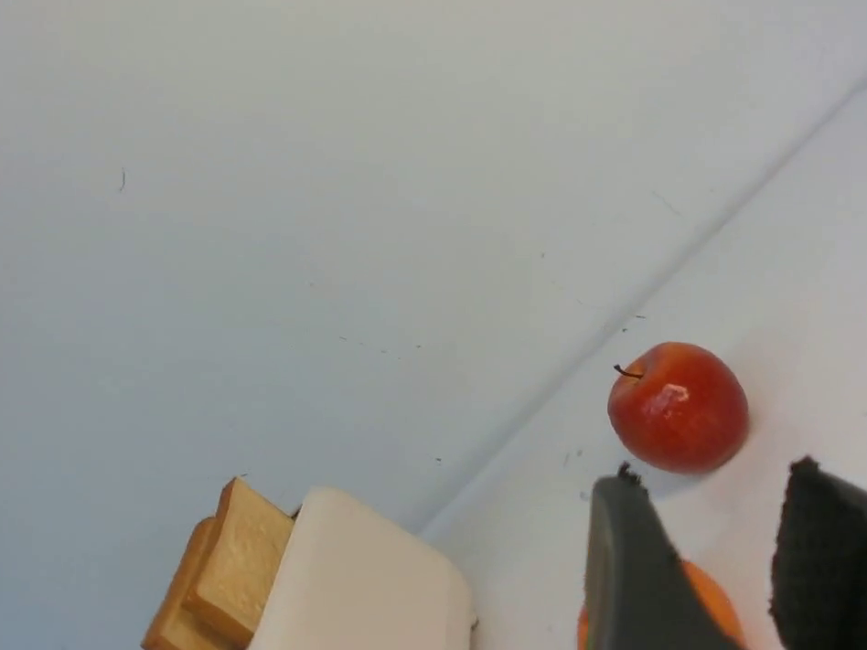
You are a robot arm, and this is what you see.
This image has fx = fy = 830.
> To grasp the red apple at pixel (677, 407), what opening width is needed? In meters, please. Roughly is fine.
0.08 meters
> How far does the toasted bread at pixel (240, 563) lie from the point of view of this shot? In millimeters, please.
545 millimeters
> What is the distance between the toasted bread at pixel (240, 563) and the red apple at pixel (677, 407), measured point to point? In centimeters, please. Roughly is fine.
29 centimeters
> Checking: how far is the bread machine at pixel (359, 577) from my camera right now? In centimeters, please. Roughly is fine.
58 centimeters
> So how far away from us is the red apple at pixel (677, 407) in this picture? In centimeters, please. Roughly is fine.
50 centimeters
